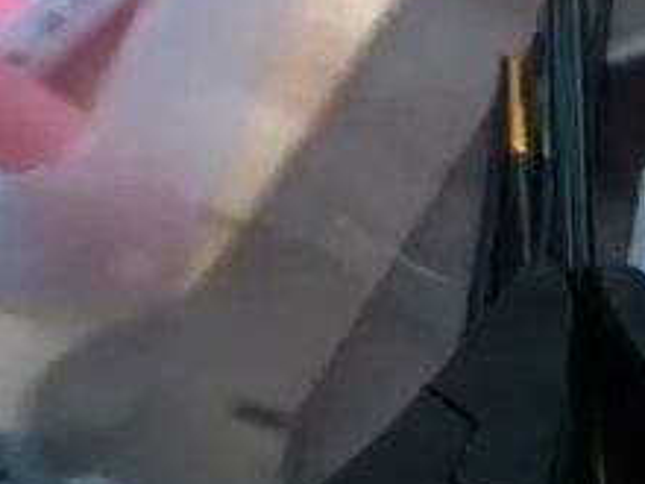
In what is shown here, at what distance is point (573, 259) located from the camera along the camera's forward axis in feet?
0.338

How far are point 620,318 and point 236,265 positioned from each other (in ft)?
0.647

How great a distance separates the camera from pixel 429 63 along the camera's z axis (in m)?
0.271

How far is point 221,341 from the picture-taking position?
273 mm

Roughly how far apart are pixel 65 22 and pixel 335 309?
0.391ft

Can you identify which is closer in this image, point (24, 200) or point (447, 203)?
point (24, 200)

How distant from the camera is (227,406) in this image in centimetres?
26.6

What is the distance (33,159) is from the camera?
22.9 centimetres

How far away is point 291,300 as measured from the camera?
0.267 m

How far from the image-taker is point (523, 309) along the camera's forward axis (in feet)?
0.299

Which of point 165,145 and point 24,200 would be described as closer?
point 24,200

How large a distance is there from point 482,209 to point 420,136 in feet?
0.100

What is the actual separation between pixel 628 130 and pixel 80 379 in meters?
0.167

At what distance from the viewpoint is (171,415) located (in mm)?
272

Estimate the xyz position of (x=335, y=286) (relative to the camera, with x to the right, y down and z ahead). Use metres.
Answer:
(0.005, 0.011, 0.262)

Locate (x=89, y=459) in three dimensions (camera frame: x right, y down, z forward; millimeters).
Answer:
(-60, 57, 279)

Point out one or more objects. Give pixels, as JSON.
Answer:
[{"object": "black-handled paintbrush", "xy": [561, 16]}]
